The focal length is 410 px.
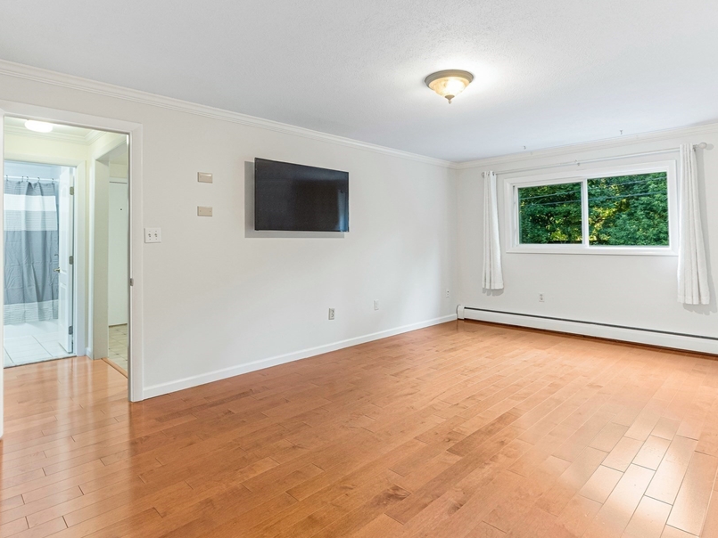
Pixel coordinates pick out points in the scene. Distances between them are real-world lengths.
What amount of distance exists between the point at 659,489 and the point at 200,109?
412 centimetres

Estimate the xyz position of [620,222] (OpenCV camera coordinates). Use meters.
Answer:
(3.28, -0.59, 5.15)

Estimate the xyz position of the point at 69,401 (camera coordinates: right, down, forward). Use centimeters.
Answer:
(-233, 106, 337)

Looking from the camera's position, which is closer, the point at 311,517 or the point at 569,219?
the point at 311,517

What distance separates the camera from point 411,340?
17.2 ft

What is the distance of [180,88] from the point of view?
3.20 meters

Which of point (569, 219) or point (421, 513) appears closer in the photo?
point (421, 513)

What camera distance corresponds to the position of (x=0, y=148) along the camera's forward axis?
267 cm

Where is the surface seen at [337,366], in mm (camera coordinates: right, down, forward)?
(-215, 980, 4195)

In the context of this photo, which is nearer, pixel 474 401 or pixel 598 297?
pixel 474 401

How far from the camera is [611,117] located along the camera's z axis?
4038 millimetres

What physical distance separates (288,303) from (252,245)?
727 mm

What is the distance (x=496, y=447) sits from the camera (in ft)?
8.35

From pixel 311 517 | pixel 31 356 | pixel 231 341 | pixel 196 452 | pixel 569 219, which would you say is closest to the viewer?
pixel 311 517

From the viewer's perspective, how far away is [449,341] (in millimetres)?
5194

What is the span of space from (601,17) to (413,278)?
398 centimetres

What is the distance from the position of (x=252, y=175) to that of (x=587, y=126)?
356cm

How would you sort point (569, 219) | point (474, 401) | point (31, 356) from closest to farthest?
point (474, 401)
point (31, 356)
point (569, 219)

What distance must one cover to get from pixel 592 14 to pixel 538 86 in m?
1.05

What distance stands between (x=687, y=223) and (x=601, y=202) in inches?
41.1

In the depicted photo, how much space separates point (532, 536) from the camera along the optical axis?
1780mm

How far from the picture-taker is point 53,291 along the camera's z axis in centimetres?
519

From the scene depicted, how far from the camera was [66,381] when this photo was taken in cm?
386
